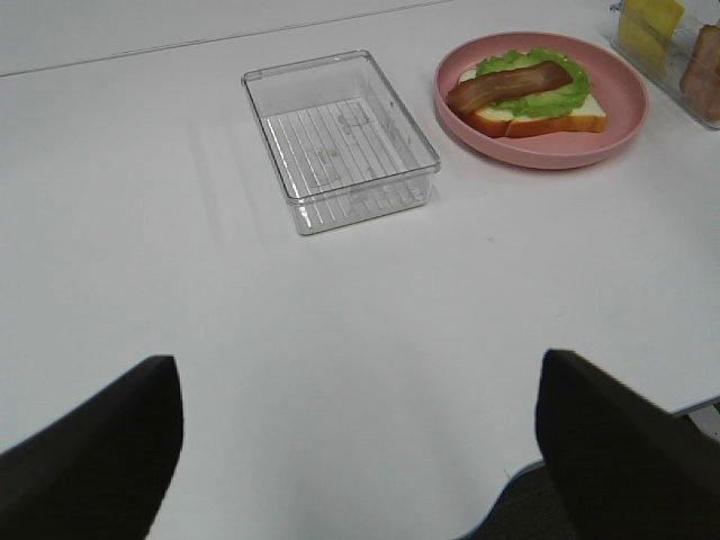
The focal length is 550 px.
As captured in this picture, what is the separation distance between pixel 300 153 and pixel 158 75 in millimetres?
213

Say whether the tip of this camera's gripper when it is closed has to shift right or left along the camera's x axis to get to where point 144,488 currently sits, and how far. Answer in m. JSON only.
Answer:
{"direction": "left", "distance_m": 0.038}

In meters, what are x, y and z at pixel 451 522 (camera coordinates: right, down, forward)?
(0.055, 0.163, 0.328)

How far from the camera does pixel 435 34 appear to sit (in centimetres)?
68.5

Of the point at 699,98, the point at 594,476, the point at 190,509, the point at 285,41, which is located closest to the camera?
the point at 594,476

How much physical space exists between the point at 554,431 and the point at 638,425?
0.091ft

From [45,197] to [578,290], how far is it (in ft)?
1.52

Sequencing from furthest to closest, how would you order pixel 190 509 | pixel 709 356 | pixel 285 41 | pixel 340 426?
pixel 285 41, pixel 709 356, pixel 340 426, pixel 190 509

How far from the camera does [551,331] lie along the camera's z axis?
412 millimetres

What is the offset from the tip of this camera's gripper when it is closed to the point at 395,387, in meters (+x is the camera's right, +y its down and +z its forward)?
(0.026, 0.066, 0.262)

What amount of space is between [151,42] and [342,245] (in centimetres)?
39.6

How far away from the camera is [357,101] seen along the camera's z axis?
59.7cm

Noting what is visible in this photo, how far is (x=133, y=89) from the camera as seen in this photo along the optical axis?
609mm

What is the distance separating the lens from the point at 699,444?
0.08 metres

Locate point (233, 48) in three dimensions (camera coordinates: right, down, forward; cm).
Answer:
(-14.8, -23.3, 66.3)

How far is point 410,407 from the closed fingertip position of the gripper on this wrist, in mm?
267

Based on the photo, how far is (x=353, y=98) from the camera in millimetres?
599

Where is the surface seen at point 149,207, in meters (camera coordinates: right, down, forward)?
(-0.185, -0.033, 0.495)

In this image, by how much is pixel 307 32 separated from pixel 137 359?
459 millimetres

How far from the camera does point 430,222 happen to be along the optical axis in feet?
1.59

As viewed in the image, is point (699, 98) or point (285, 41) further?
point (285, 41)

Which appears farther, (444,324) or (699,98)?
(699,98)

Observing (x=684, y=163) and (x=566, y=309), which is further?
(x=684, y=163)

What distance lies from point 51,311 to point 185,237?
113 millimetres

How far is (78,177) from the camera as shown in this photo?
0.52 meters

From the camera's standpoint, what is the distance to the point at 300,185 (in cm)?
51.4

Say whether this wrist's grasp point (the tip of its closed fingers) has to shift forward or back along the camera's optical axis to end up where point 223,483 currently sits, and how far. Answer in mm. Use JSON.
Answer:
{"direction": "forward", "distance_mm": 222}
